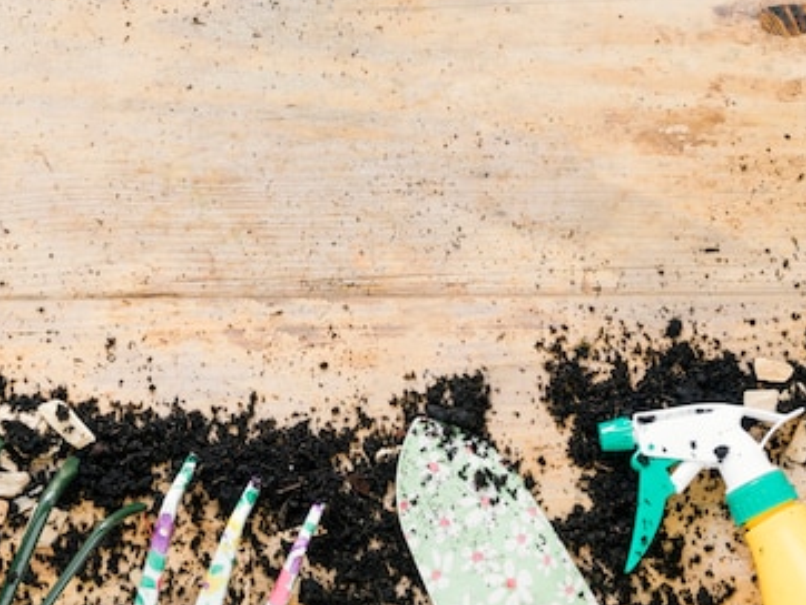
Which measures more along its longest side: the spray bottle nozzle at x=691, y=454 or the spray bottle trigger at x=649, y=503? Answer in a sentence.

Judging true size, the larger of the spray bottle nozzle at x=691, y=454 and the spray bottle trigger at x=649, y=503 is the spray bottle nozzle.

Depth to the garden trowel blade at x=499, y=579, please. Answer in a sentence.

Looking through the camera, the garden trowel blade at x=499, y=579 is about 95.8 cm away.

